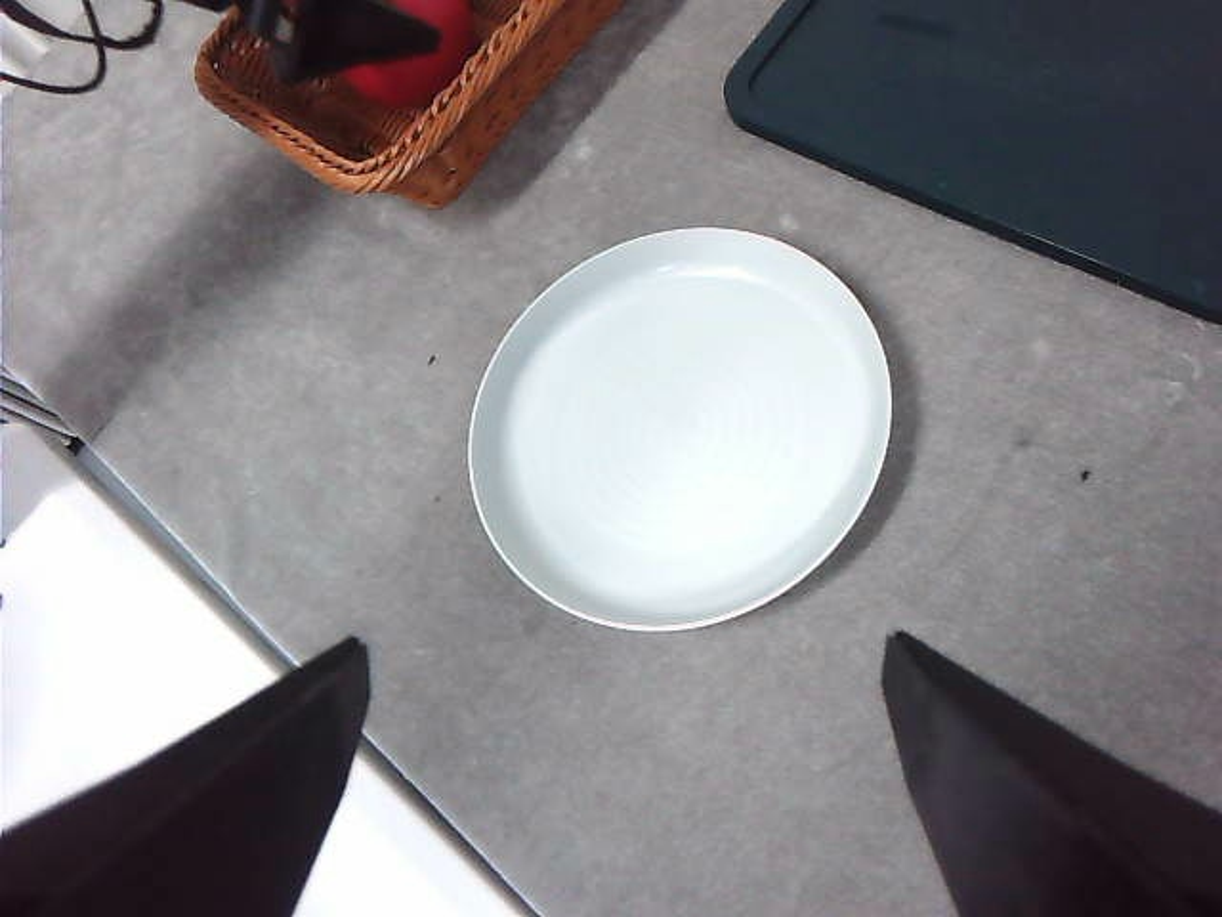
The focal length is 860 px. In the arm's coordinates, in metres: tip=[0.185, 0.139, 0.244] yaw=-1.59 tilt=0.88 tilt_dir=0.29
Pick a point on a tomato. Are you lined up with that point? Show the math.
Tomato: pixel (413, 65)
Going straight down, the gripper lands at: (835, 795)
Gap right in the image ~ -0.176 m
Gap up in the image ~ 0.355 m
Image right, in the arm's axes = (cos(yaw), sin(yaw)) = (cos(-1.59), sin(-1.59)) = (-0.019, -1.000)
Image up, in the arm's axes = (-sin(yaw), cos(yaw)) = (1.000, -0.019)
Move = gap right * image right + gap up * image up = -0.176 * (-0.019, -1.000) + 0.355 * (1.000, -0.019) = (0.358, 0.169) m
Goal = tip + move = (0.185, 0.139) + (0.358, 0.169) = (0.543, 0.308) m
Length of the move = sqrt(0.358**2 + 0.169**2) = 0.396 m
Lined up (within 0.02 m)? 0.396 >= 0.02, so no
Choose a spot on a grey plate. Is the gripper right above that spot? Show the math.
Grey plate: pixel (678, 430)
Going straight down, the gripper lands at: (835, 795)
Gap right in the image ~ -0.052 m
Gap up in the image ~ 0.149 m
Image right, in the arm's axes = (cos(yaw), sin(yaw)) = (cos(-1.59), sin(-1.59)) = (-0.019, -1.000)
Image up, in the arm's axes = (-sin(yaw), cos(yaw)) = (1.000, -0.019)
Move = gap right * image right + gap up * image up = -0.052 * (-0.019, -1.000) + 0.149 * (1.000, -0.019) = (0.150, 0.049) m
Goal = tip + move = (0.185, 0.139) + (0.150, 0.049) = (0.335, 0.188) m
Length of the move = sqrt(0.150**2 + 0.049**2) = 0.158 m
Lined up (within 0.02 m)? 0.158 >= 0.02, so no
